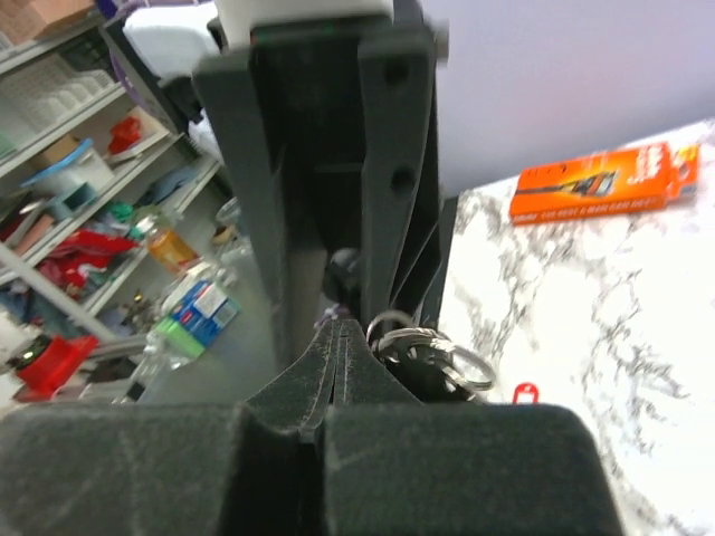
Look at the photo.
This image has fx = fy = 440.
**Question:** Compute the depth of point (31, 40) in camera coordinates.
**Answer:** 182.6 centimetres.

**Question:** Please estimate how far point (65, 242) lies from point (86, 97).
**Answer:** 73.1 centimetres.

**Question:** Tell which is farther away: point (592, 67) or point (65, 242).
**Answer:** Point (65, 242).

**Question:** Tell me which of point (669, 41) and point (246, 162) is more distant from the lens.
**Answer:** Point (669, 41).

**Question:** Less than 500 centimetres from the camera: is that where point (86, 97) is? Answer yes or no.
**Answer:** Yes.

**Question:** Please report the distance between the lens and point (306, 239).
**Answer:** 17.8 centimetres.

